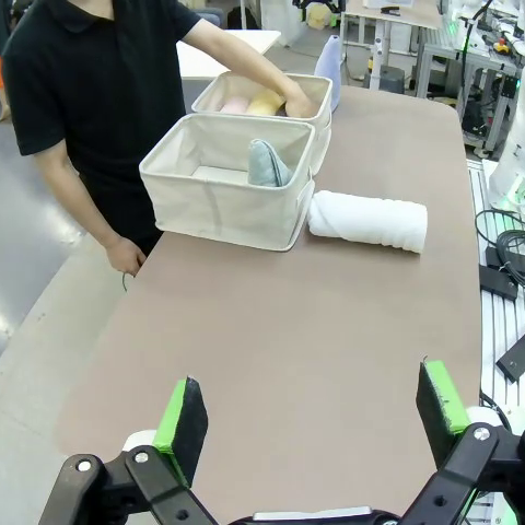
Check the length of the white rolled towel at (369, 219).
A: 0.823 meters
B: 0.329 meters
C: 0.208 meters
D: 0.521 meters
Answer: C: 0.208 meters
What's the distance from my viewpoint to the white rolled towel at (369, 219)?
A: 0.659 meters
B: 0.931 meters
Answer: A: 0.659 meters
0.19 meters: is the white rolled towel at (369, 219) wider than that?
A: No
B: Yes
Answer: A: No
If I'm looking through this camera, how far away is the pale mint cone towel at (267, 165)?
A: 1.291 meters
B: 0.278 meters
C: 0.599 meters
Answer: C: 0.599 meters
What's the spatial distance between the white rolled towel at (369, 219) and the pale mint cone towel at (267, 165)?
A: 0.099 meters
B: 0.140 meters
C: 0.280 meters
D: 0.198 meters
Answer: D: 0.198 meters
